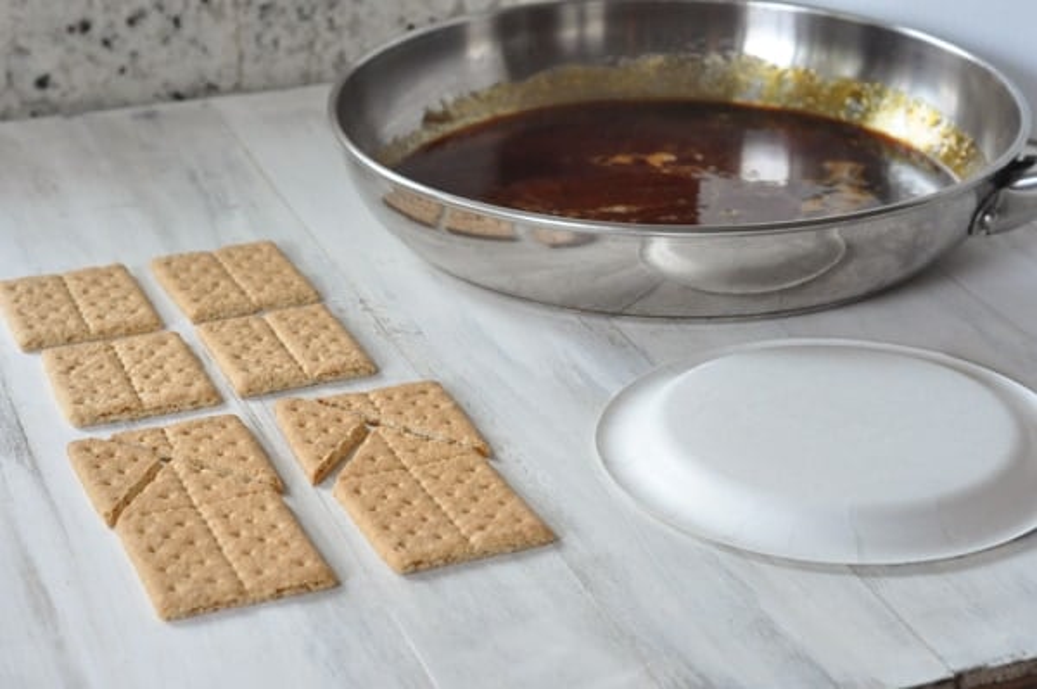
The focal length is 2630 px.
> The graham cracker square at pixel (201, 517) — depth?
38.3 in
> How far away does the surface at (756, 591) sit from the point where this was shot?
36.9 in
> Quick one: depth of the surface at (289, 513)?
38.5 in
